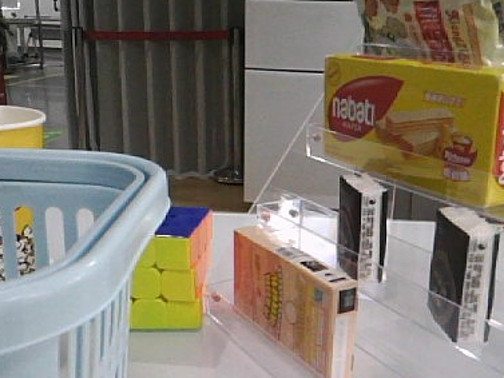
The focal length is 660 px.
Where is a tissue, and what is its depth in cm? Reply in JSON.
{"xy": [463, 275], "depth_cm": 40.5}
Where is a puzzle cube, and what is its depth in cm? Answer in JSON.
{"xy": [170, 270], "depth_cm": 56.0}
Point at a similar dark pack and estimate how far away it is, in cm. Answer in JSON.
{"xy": [360, 229], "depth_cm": 48.9}
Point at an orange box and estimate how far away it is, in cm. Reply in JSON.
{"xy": [289, 299], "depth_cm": 52.2}
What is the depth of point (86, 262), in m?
0.235
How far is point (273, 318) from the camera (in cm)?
54.9
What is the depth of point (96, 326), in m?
0.305
